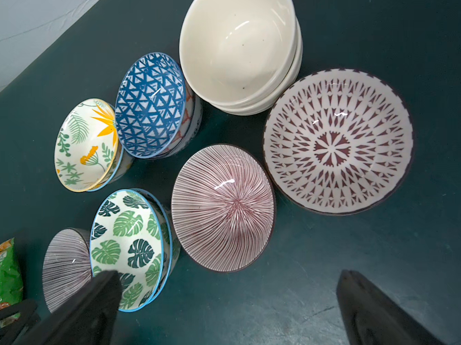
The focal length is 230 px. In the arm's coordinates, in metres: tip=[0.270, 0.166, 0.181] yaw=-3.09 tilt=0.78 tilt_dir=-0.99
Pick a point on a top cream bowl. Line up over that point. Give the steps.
Top cream bowl: pixel (238, 41)
Going straight down, the gripper lands at: (293, 236)
Gap right in the image ≈ -0.038 m
Gap up in the image ≈ 0.194 m
Image right, in the arm's axes = (cos(yaw), sin(yaw)) = (cos(-3.09), sin(-3.09)) = (-0.999, -0.052)
Image up, in the arm's axes = (-sin(yaw), cos(yaw)) = (0.052, -0.999)
Move = gap right × image right + gap up × image up = -0.038 × (-0.999, -0.052) + 0.194 × (0.052, -0.999) = (0.048, -0.192) m
Goal = tip + move = (0.270, 0.166) + (0.048, -0.192) = (0.318, -0.026) m
Distance to move = √(0.048² + (-0.192)²) = 0.198 m
Lined up before moving (within 0.02 m)? 0.198 ≥ 0.02, so no
